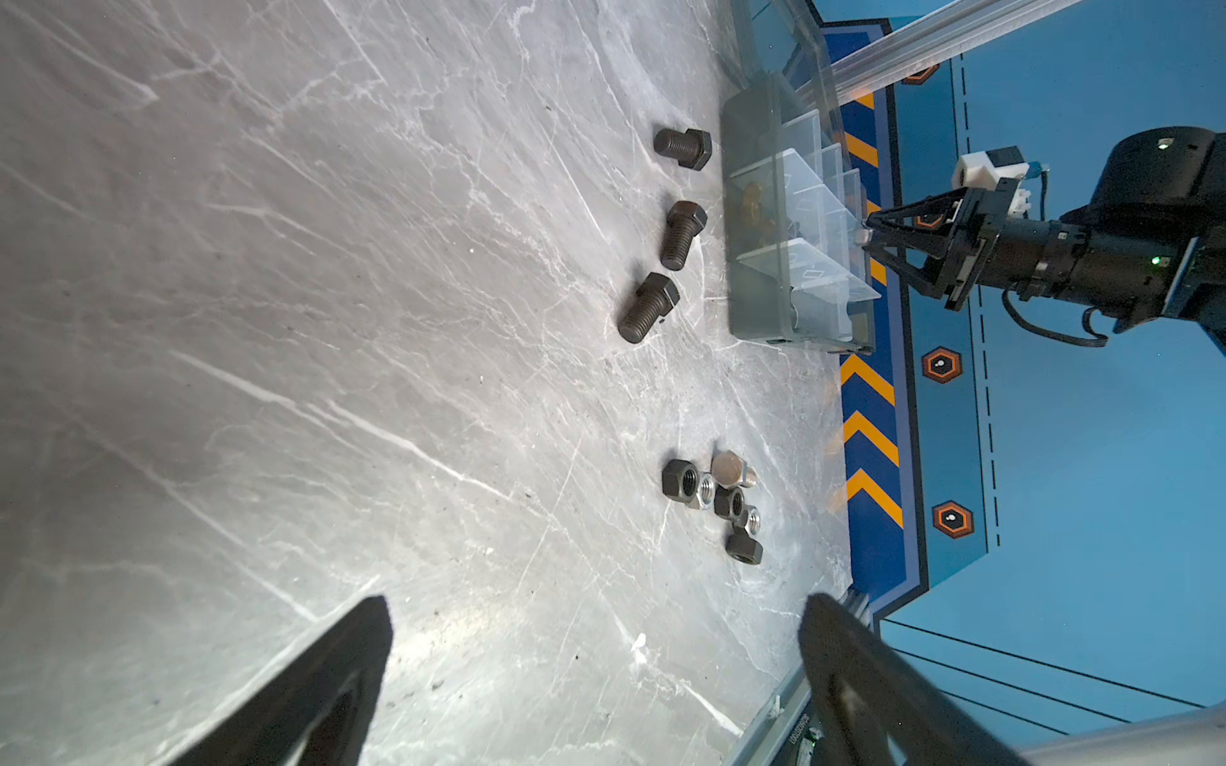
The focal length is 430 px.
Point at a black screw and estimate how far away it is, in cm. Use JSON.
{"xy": [687, 147], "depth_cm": 29.6}
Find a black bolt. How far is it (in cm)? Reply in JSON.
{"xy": [658, 293], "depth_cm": 25.6}
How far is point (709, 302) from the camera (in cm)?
34.0
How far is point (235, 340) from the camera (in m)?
0.129
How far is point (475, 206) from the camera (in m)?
0.190
